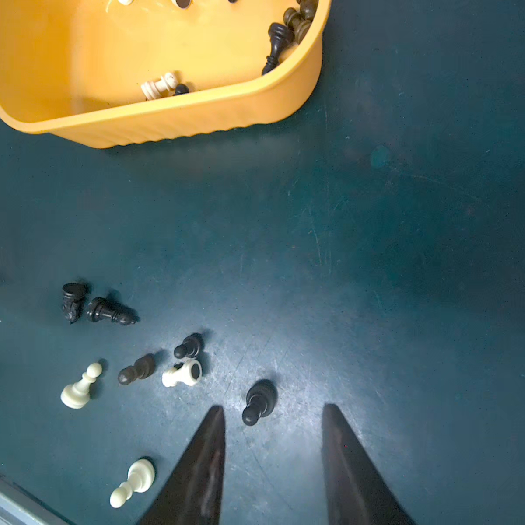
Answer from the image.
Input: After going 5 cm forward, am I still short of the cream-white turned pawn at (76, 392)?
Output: Yes.
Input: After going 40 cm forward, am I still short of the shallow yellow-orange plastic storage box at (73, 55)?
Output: No.
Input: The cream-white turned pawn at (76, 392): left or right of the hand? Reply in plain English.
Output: Compared with the jaws, the cream-white turned pawn at (76, 392) is off to the left.
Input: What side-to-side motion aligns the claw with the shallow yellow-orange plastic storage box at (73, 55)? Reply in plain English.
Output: The TCP must translate sideways to align with the shallow yellow-orange plastic storage box at (73, 55), by 17.4 cm left.
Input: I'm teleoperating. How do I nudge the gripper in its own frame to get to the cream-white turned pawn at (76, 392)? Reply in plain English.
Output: Using the gripper's own axes, the move from the fingertips to the cream-white turned pawn at (76, 392) is 15.9 cm left, 11.8 cm down and 11.0 cm forward.
